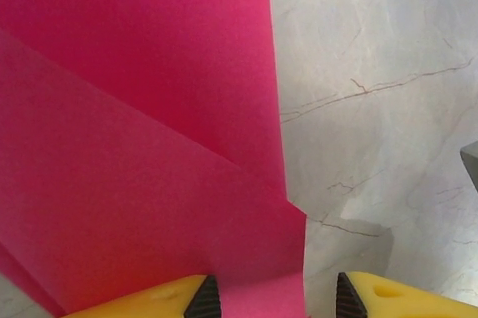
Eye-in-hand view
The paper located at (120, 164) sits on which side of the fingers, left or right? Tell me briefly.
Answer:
Pretty sure it's left.
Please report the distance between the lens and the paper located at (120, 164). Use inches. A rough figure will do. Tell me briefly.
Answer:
3 inches, roughly.
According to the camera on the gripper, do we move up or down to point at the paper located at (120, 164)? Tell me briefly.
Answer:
Nudge it up.
